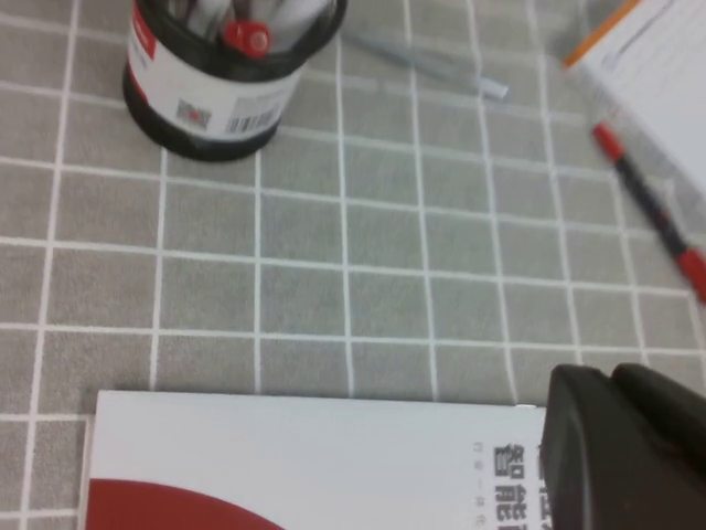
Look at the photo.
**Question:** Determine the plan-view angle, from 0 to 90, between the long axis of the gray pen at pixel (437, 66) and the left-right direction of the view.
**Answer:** 10°.

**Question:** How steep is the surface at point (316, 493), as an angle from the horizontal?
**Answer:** 1°.

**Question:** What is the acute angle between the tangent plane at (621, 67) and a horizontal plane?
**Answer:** 1°.

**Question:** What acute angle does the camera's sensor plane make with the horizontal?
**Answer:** 28°.

